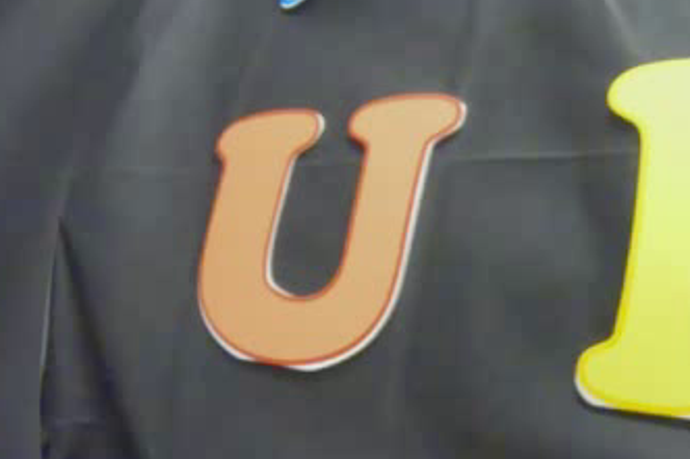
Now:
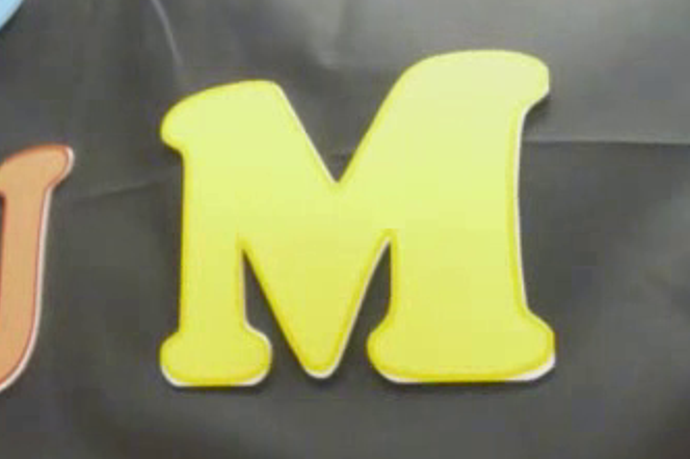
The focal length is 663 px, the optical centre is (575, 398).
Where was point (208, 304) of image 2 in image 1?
[659, 313]
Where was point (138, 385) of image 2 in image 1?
[532, 394]
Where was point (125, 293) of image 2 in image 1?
[533, 281]
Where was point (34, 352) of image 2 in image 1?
[384, 330]
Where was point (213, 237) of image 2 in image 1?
[675, 235]
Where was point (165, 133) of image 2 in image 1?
[613, 101]
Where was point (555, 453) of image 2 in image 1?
out of view
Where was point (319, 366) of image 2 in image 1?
out of view
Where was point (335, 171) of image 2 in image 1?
out of view
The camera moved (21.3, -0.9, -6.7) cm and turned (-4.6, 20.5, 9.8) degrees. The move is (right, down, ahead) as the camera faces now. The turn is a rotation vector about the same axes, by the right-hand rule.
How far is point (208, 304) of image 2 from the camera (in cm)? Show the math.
Match in image 1: (659, 313)
Lens distortion: too large to triangulate
Depth: about 54.4 cm
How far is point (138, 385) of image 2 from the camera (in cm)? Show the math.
Match in image 1: (532, 394)
Lens distortion: too large to triangulate
Depth: about 55.2 cm
